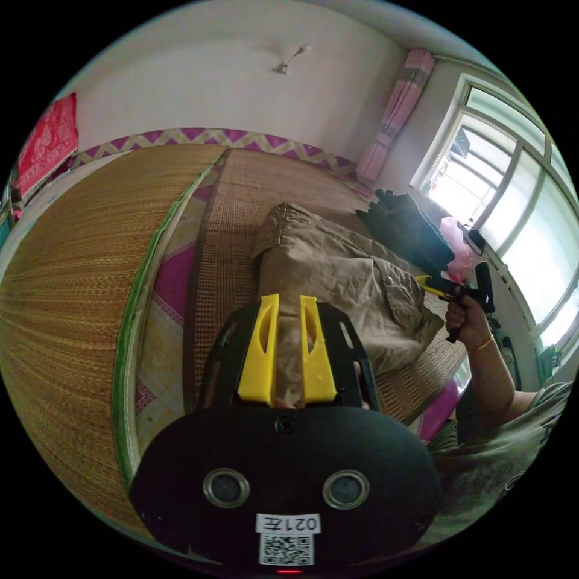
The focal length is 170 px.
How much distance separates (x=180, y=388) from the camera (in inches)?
6.77

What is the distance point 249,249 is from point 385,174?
6.916 ft

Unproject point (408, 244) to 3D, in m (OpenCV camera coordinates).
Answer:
(0.472, -0.206, 0.587)

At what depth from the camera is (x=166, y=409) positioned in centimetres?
15.0

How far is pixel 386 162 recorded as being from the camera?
1435mm

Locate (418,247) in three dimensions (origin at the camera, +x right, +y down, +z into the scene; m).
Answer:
(0.521, -0.197, 0.578)

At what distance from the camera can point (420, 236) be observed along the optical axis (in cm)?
55.8

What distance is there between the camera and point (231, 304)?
0.255m

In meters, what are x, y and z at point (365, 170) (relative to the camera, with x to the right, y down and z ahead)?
(0.851, -1.471, 1.582)

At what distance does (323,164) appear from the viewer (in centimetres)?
169.6

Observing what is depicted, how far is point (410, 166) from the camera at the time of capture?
4.062ft

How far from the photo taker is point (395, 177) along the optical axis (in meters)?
1.432

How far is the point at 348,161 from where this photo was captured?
171.1cm
